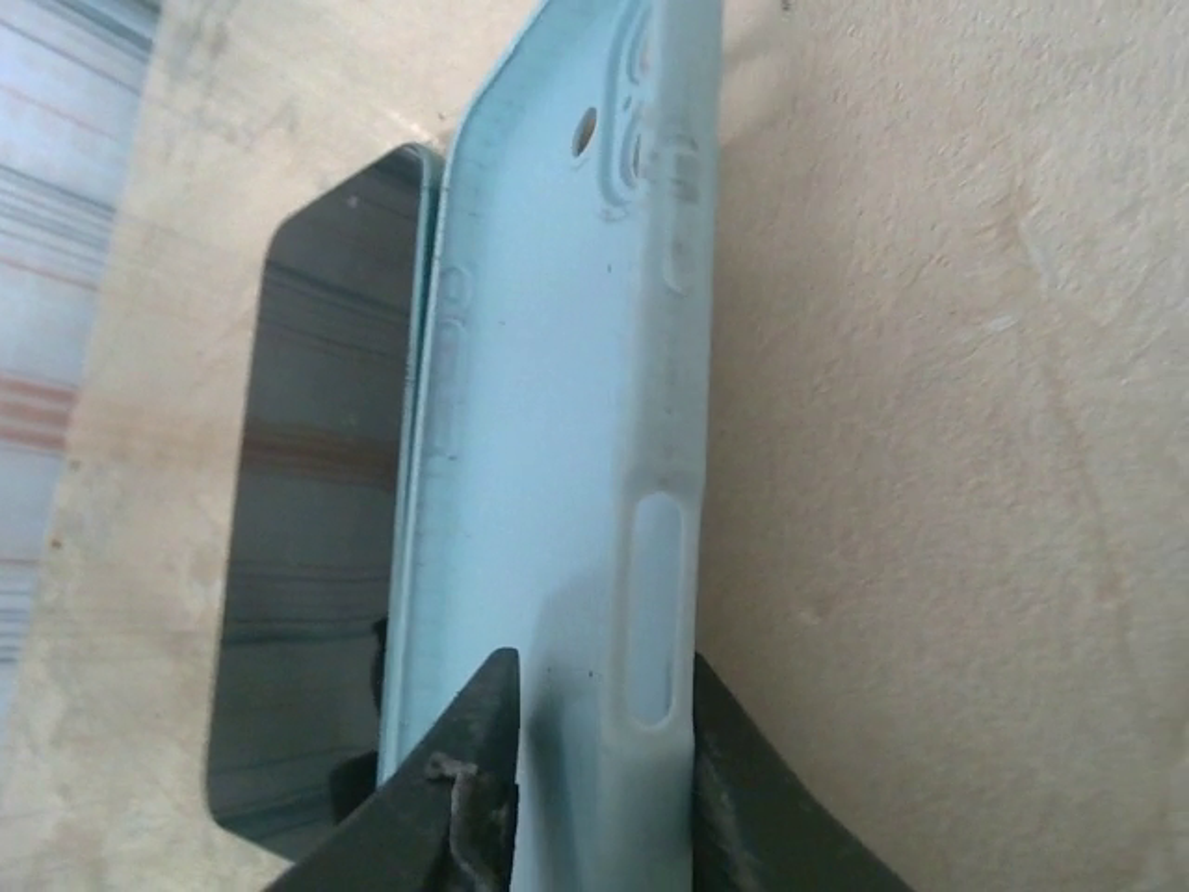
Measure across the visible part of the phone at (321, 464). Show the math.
True span ~ 14.8 cm
Edges: (279, 856), (353, 174)
Apparent span = sqrt((353 - 279)**2 + (856 - 174)**2) = 686 px
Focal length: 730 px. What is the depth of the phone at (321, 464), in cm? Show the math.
Distance from the camera = focal length * true span / apparent span = 730 * 14.8 / 686 = 15.7 cm
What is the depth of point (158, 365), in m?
0.262
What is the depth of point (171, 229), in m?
0.284
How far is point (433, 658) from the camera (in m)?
0.124
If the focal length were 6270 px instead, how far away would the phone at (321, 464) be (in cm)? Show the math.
Distance from the camera = focal length * true span / apparent span = 6270 * 14.8 / 686 = 135.3 cm
